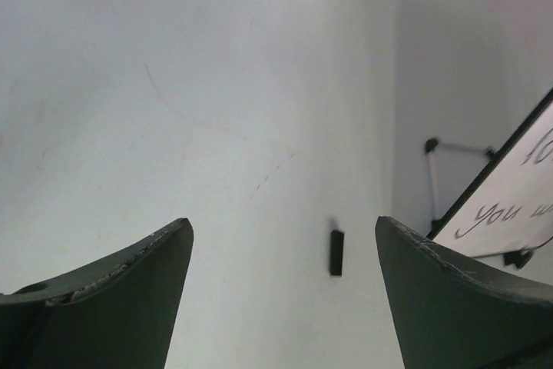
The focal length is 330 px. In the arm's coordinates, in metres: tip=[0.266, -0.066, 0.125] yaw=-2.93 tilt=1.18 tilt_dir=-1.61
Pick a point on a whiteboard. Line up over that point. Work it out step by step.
Whiteboard: pixel (544, 180)
Going straight down, the gripper lands at: (202, 242)
Offset right in the image ≈ 0.286 m
Offset up in the image ≈ 0.061 m
Image right, in the arm's axes = (cos(yaw), sin(yaw)) = (cos(-2.93), sin(-2.93)) = (-0.978, -0.210)
Image up, in the arm's axes = (-sin(yaw), cos(yaw)) = (0.210, -0.978)
Move = offset right * image right + offset up * image up = 0.286 * (-0.978, -0.210) + 0.061 * (0.210, -0.978) = (-0.267, -0.120) m
Goal = tip + move = (0.266, -0.066) + (-0.267, -0.120) = (-0.001, -0.186) m
Length of the move = sqrt((-0.267)^2 + (-0.120)^2) = 0.293 m
Lined up before moving (within 0.02 m)? 0.293 >= 0.02, so no
